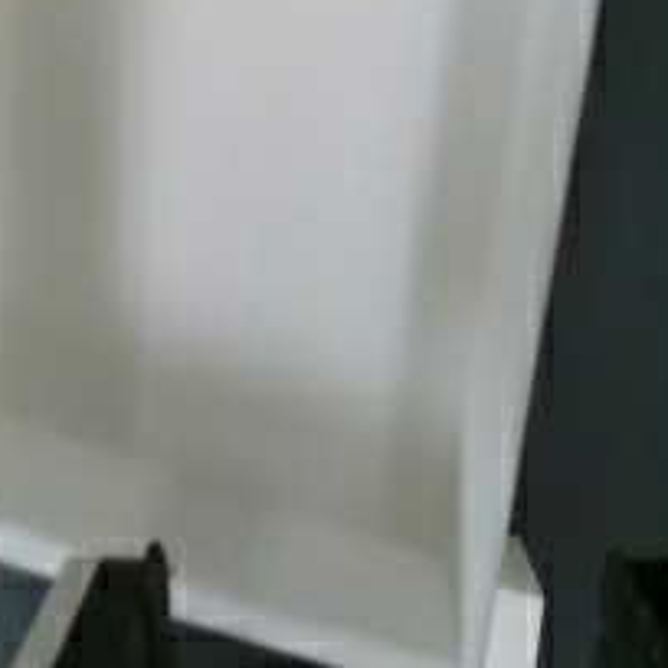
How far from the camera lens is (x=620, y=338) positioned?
21.2cm

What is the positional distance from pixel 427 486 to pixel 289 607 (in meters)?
0.038

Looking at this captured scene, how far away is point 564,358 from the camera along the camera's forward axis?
0.700ft

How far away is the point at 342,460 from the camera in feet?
0.405

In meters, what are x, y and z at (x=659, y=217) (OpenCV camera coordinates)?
(0.131, -0.026, 0.204)

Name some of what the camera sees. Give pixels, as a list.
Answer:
- shell (273, 289)

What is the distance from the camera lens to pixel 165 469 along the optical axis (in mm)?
125

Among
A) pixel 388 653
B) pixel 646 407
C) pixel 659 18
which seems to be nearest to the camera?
pixel 388 653

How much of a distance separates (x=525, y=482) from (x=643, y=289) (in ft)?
0.214

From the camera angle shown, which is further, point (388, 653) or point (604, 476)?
point (604, 476)

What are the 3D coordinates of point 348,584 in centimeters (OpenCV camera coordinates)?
(0.3, 3.0, 11.2)

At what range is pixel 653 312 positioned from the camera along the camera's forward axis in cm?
21.0

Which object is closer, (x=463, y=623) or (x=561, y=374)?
(x=463, y=623)

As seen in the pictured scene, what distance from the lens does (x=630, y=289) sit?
20.9 cm

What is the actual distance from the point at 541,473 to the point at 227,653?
14.7 centimetres

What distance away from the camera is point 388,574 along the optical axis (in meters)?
0.116

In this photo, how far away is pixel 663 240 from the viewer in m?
0.206
